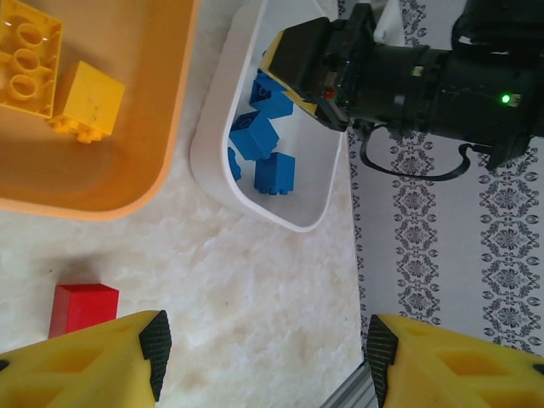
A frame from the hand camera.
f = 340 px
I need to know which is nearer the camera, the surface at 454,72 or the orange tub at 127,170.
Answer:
Should be the surface at 454,72.
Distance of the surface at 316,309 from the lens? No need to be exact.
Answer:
About 47cm.
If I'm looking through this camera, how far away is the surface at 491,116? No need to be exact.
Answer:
Close to 20cm.
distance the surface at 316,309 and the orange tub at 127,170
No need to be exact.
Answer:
roughly 34cm
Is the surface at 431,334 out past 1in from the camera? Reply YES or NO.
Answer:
YES
